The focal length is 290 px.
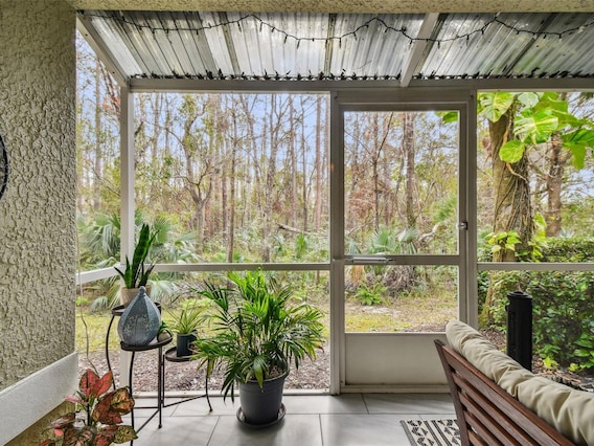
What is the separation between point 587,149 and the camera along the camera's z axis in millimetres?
2616

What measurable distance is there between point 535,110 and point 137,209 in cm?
369

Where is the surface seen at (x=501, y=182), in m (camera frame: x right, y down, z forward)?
(2.05, -0.40, 2.77)

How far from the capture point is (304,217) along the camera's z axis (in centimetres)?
260

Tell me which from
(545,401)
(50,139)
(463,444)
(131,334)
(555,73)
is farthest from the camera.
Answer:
(555,73)

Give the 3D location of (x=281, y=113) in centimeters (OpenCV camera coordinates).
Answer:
(-13, -99, 261)

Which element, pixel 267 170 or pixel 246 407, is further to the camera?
pixel 267 170

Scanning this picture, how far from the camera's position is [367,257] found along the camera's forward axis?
7.84ft

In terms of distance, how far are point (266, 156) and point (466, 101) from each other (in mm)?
1772

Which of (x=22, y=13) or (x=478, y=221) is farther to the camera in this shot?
(x=478, y=221)

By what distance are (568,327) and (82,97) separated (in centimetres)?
490

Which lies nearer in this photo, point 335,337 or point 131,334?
point 131,334

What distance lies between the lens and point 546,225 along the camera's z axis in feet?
8.83

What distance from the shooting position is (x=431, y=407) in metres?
2.12

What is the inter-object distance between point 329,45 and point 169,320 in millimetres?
2497

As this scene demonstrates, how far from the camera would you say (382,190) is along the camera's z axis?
7.95 ft

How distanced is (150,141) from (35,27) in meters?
1.28

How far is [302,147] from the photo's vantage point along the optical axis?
261 cm

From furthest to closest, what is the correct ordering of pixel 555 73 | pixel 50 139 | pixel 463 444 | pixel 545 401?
1. pixel 555 73
2. pixel 50 139
3. pixel 463 444
4. pixel 545 401

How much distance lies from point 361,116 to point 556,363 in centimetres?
288

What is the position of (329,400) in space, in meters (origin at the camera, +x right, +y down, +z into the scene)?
(0.27, 1.40, 2.26)

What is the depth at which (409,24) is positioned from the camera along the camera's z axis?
182cm

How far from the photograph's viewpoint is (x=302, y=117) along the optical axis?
102 inches
